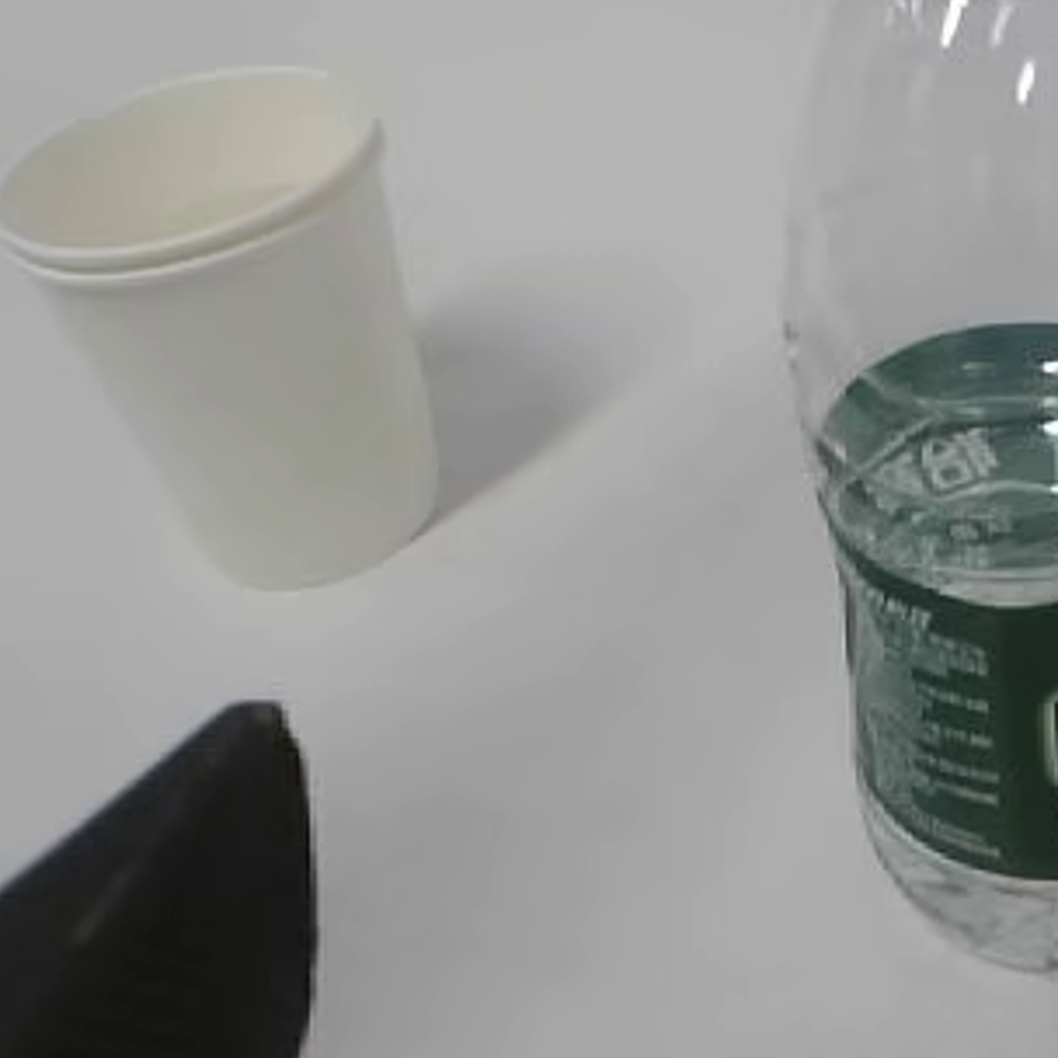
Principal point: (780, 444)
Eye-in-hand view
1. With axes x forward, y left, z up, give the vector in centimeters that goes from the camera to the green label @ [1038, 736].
[22.1, -3.3, -3.8]
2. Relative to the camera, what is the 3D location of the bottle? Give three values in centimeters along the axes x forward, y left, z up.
[19.3, -2.7, 1.9]
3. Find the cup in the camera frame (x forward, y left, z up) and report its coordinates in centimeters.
[29.8, 10.8, 3.0]
